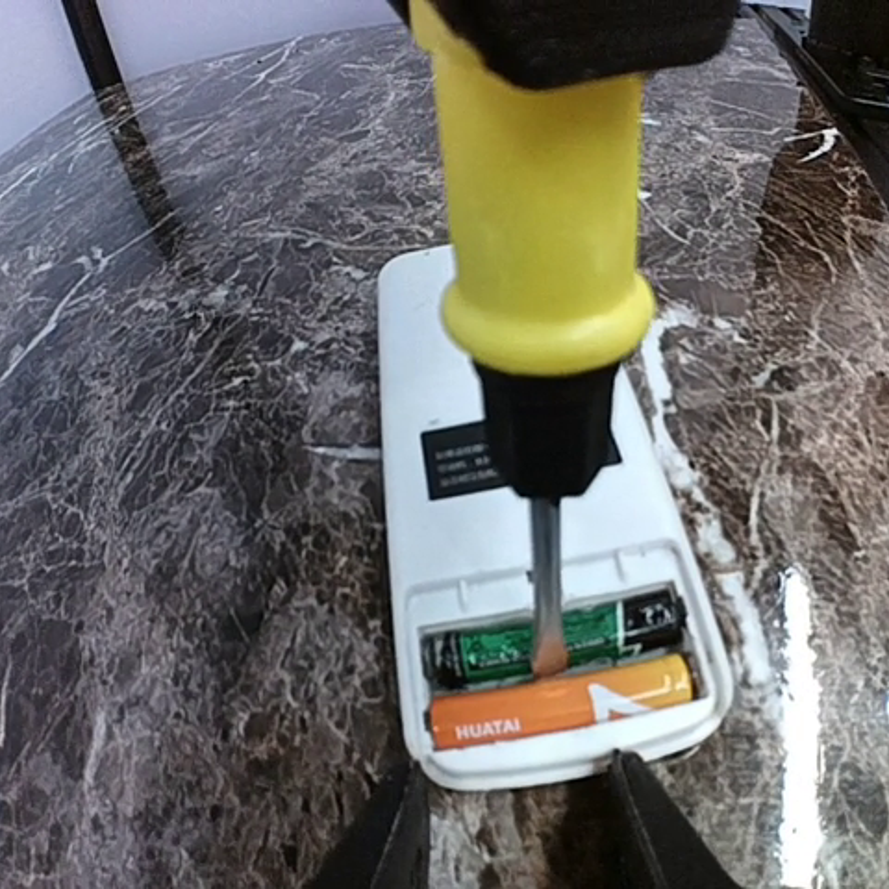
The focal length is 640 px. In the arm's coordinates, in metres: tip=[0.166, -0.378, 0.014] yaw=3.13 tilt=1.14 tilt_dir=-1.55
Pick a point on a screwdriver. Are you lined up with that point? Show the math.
Screwdriver: at (541, 206)
Spot straight below the gripper: (518, 784)
Offset right in the image ~ 0.008 m
Offset up in the image ~ 0.020 m
Image right, in the arm's axes = (cos(yaw), sin(yaw)) = (cos(3.13), sin(3.13)) = (-1.000, 0.012)
Image up, in the arm's axes = (-sin(yaw), cos(yaw)) = (-0.012, -1.000)
Move = offset right * image right + offset up * image up = 0.008 * (-1.000, 0.012) + 0.020 * (-0.012, -1.000) = (-0.008, -0.020) m
Target = tip + move = (0.166, -0.378) + (-0.008, -0.020) = (0.158, -0.398) m
Length of the move = sqrt((-0.008)**2 + (-0.020)**2) = 0.022 m
Lined up (within 0.02 m)? 0.022 >= 0.02, so no
